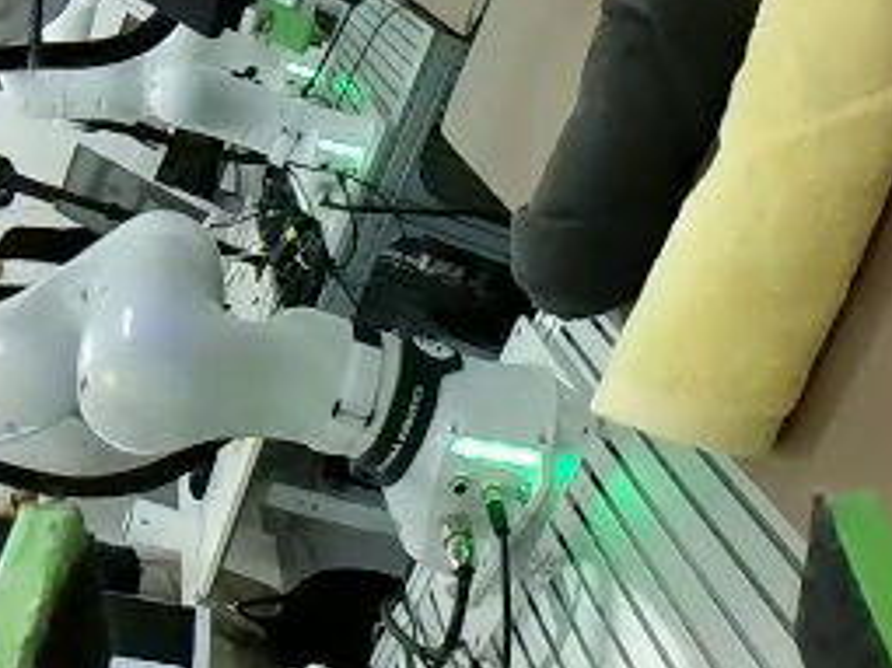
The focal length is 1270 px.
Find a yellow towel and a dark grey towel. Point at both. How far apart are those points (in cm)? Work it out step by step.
Yellow towel: pixel (746, 288), depth ≈ 49.2 cm
Dark grey towel: pixel (669, 36), depth ≈ 63.6 cm
Gap across the image ≈ 11.8 cm
Depth gap = 63.6 - 49.2 = 14.4 cm
Straight-line distance = √(gap across the image² + depth gap²) = √(11.8² + 14.4²) = 18.6 cm
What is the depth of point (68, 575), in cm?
13.0
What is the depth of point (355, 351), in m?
1.03
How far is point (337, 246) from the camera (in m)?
2.14
